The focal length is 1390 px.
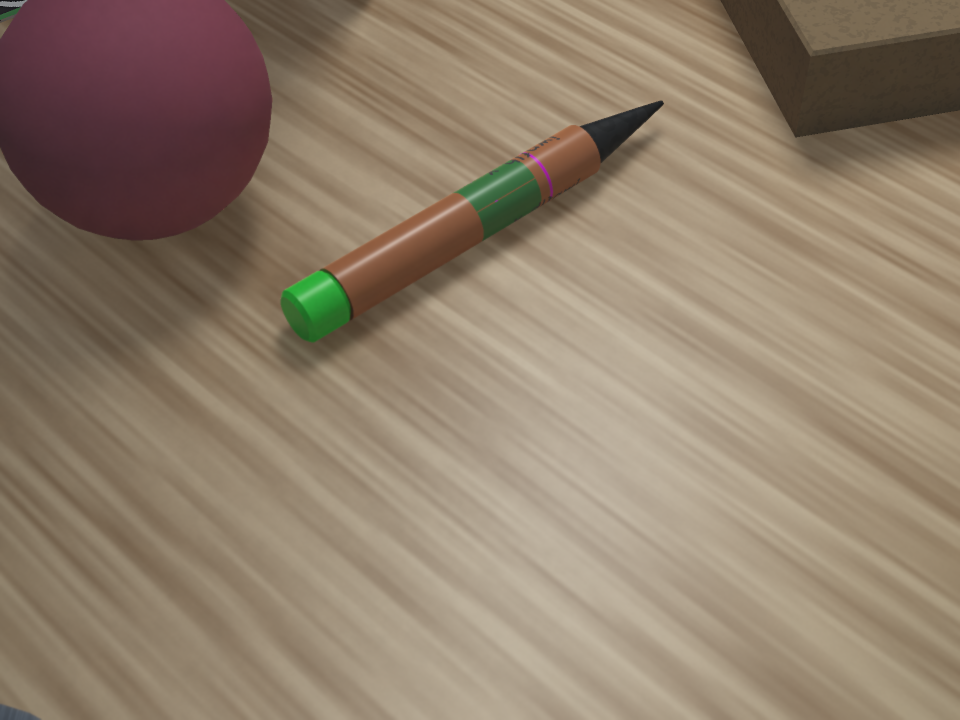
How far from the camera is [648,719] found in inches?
8.93

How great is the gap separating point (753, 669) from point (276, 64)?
0.626ft

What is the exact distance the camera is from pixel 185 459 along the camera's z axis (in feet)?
0.865

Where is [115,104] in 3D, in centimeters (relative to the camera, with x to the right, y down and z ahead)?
(-6.8, -4.8, 26.0)

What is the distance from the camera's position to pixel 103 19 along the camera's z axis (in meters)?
0.262

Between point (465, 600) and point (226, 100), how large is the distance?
10.8cm

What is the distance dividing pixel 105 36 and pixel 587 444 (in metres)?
0.119

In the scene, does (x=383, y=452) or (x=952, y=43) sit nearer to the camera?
(x=383, y=452)

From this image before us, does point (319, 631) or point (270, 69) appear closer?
point (319, 631)

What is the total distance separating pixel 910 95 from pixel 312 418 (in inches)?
6.11

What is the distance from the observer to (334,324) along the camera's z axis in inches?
10.92

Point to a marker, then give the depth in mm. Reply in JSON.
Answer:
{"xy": [454, 224], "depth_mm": 287}

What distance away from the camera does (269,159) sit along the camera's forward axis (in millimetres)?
318

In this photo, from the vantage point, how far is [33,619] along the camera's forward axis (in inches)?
9.53

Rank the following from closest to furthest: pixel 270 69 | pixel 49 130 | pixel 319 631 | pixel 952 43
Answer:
1. pixel 319 631
2. pixel 49 130
3. pixel 952 43
4. pixel 270 69

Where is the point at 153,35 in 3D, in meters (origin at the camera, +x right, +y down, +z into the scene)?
(-0.062, -0.061, 0.263)

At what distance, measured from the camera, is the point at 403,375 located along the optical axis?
0.275 meters

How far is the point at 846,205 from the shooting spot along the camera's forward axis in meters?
0.303
